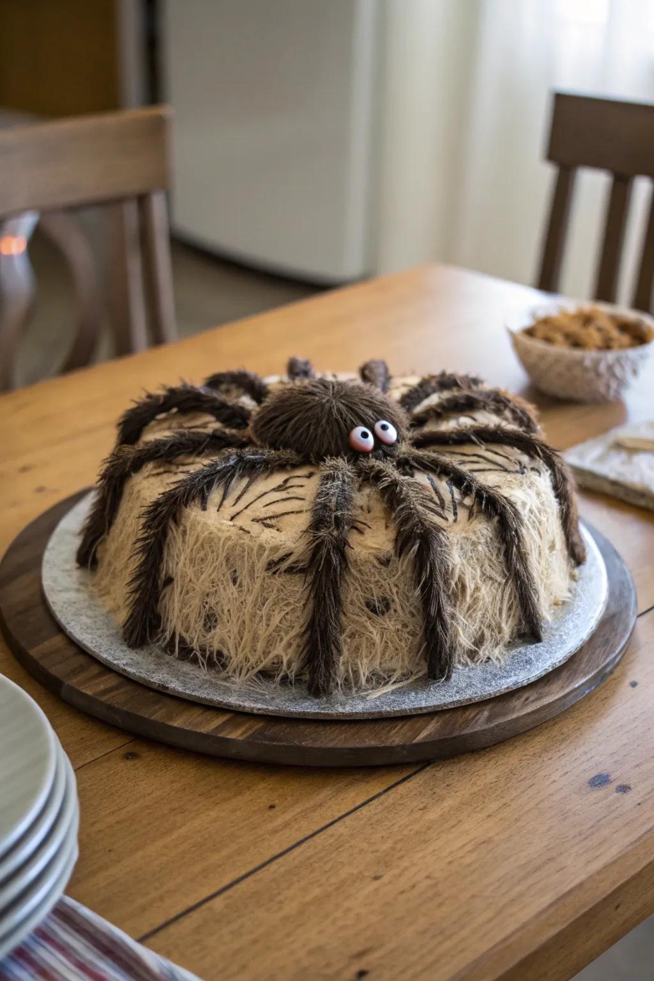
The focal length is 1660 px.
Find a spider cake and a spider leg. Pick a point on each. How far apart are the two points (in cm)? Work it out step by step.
Spider cake: at (333, 527), depth ≈ 92.2 cm
Spider leg: at (327, 571), depth ≈ 91.6 cm
Offset in the image plane ≈ 2.4 cm
Depth offset = 92.2 − 91.6 = 0.6 cm
Distance = √(offset in the image plane² + depth offset²) = √(2.4² + 0.6²) = 2.5 cm
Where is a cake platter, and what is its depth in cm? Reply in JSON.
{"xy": [297, 699], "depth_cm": 93.1}
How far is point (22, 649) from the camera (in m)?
0.984
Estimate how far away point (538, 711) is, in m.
0.941
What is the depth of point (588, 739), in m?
0.943
